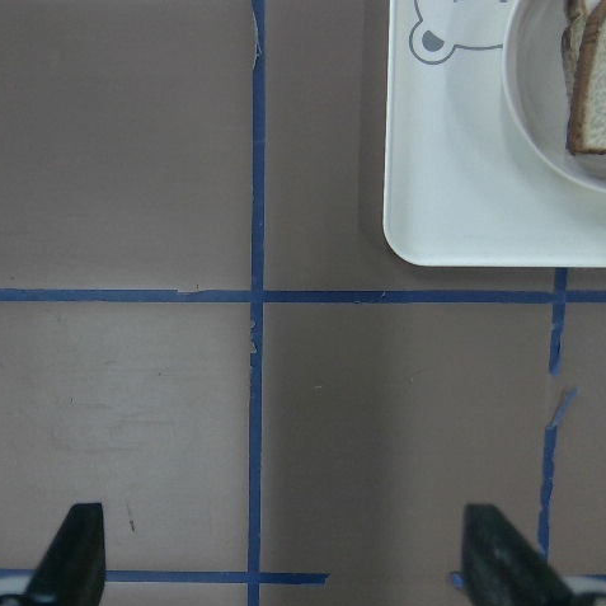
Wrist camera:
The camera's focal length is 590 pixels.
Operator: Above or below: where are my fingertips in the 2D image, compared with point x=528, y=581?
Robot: Above
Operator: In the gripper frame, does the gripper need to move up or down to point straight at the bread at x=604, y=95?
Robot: Up
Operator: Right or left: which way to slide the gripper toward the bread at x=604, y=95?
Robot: Right
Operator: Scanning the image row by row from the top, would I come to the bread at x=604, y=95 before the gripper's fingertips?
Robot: Yes
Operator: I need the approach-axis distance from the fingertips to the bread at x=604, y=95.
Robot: Roughly 28.3 cm
